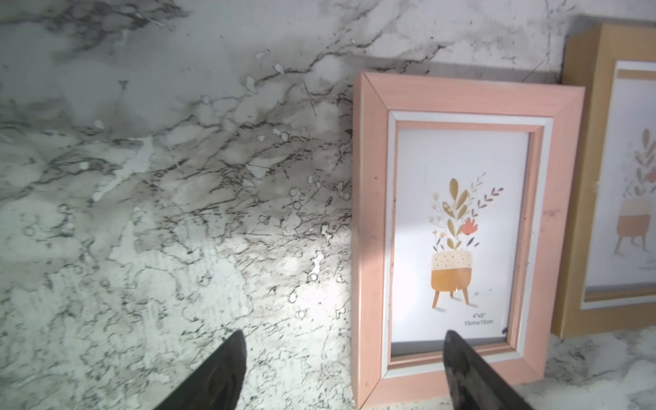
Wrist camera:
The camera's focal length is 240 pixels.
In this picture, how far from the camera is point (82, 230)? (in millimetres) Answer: 136 millimetres.
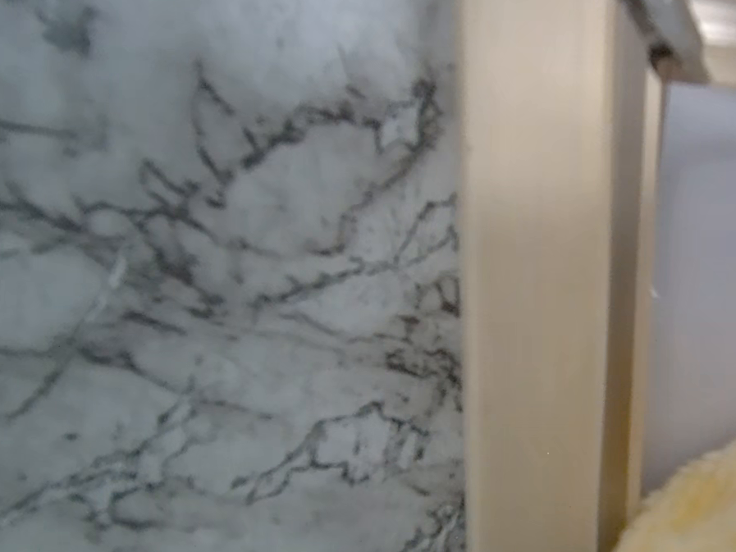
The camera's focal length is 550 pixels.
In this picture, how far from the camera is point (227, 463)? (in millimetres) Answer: 84 millimetres.
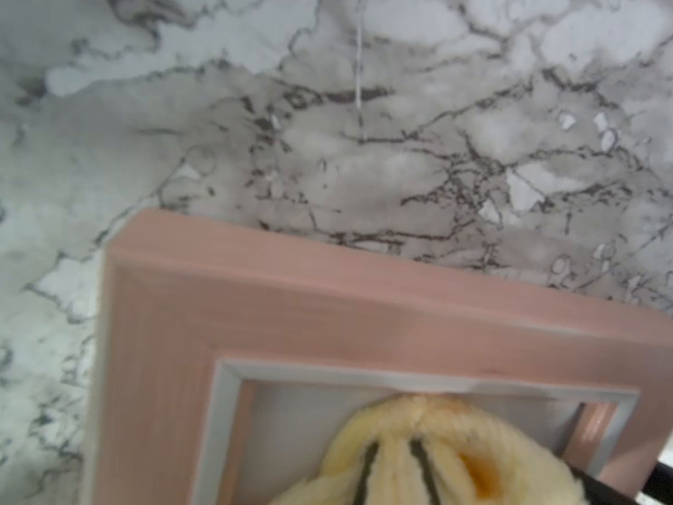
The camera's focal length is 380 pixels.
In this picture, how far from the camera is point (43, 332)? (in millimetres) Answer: 81 millimetres.
